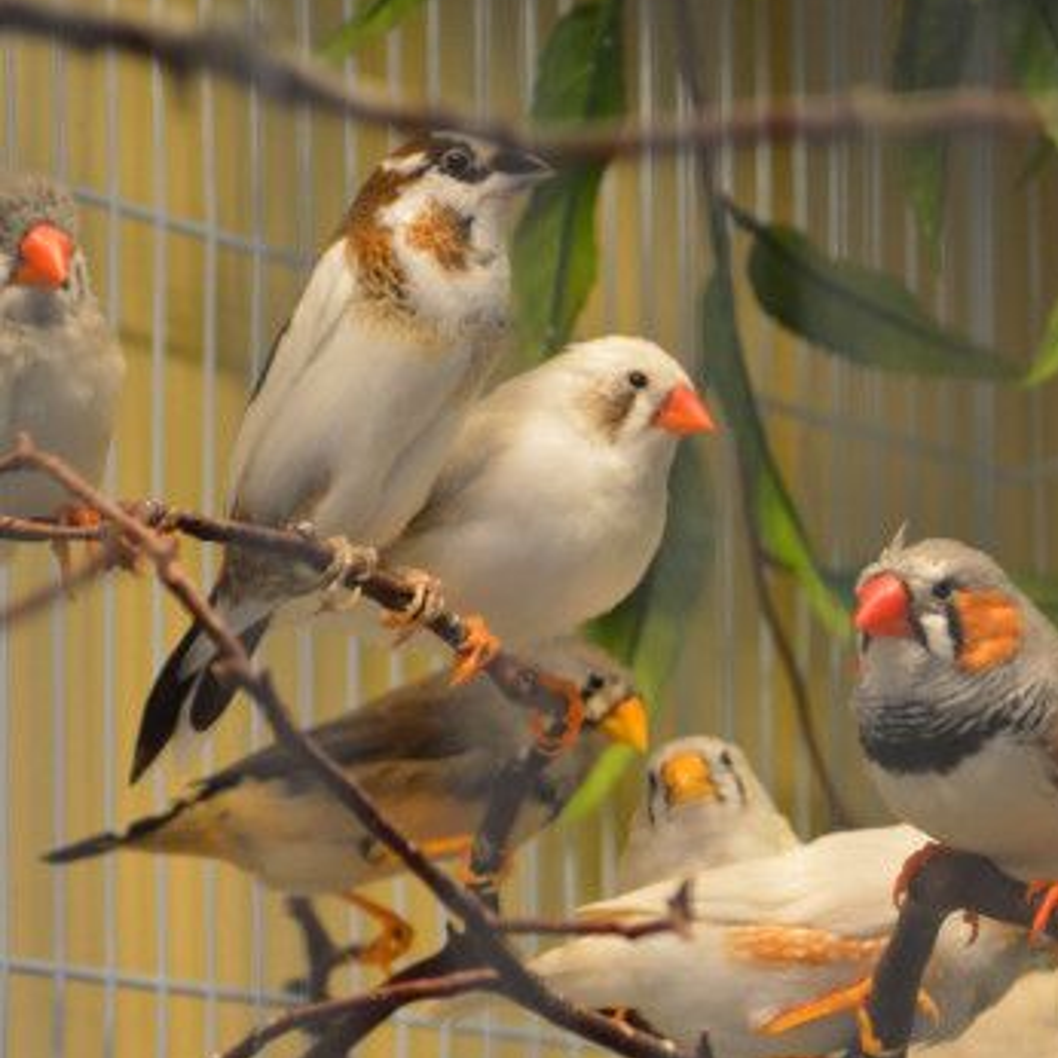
What's the distance to the bird perched on branch located at 359,389 from the camera position?
59 cm from the camera.
Using depth, how far is the bird perched on branch located at 359,389 from the surface at 19,334?
Straight line: 5 cm.
How far is the surface at 451,362 from me, looking through this camera?
Somewhere near 59 cm.
Camera-to-surface at 368,53 range?
About 62 cm.
What distance separates the surface at 19,334 from the camera?
The surface at 19,334 sits about 57 cm away.
